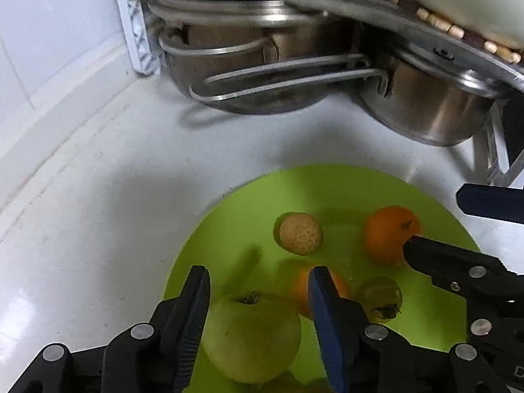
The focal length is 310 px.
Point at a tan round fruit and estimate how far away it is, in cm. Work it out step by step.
Position in the image: (300, 232)
Opposite edges: (278, 234), (322, 234)
Span in the image = 322 - 278 = 44 px
Actual span ~ 2.7 cm
Distance = focal length * actual span / span in the image = 310 * 2.7 / 44 = 19.0 cm
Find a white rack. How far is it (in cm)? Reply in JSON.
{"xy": [135, 5], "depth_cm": 24.0}
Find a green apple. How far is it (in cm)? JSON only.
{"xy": [250, 337], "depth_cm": 12.7}
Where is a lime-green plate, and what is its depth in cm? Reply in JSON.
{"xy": [212, 251], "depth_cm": 18.7}
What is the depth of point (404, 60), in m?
0.217
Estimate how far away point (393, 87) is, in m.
0.242
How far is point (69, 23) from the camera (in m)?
0.221
